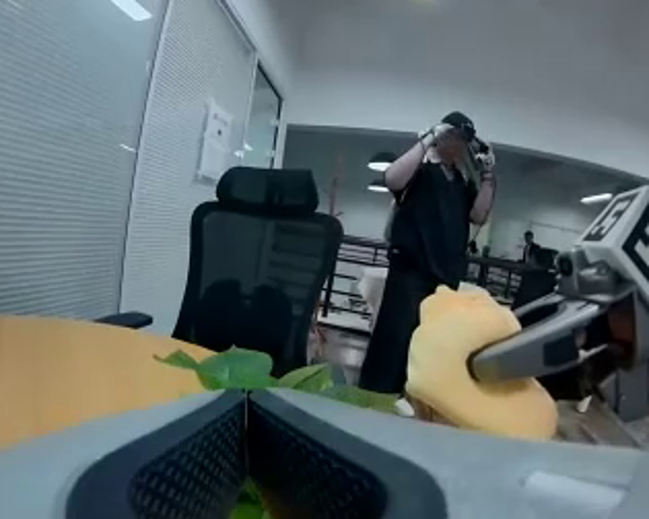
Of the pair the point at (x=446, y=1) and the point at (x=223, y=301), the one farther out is the point at (x=446, y=1).
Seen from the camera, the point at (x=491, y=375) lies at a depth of 0.2 m.
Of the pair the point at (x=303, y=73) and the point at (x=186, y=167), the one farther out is the point at (x=303, y=73).
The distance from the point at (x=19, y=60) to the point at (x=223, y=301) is 1.0 m.
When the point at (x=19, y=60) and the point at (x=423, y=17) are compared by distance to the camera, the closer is the point at (x=19, y=60).
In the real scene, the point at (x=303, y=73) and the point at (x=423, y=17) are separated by 1.5 m, point to point.
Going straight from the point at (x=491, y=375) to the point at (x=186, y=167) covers 1.7 m.
